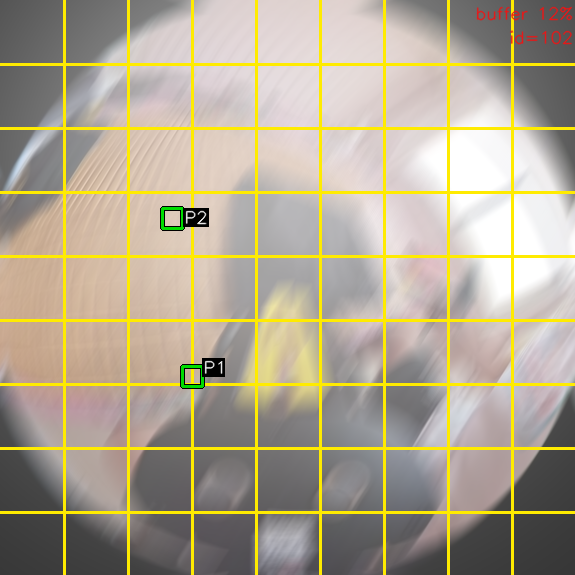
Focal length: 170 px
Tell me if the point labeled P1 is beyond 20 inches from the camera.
No
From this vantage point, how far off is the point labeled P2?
9.1 inches from the camera.
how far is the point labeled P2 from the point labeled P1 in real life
Just about 9.9 inches.
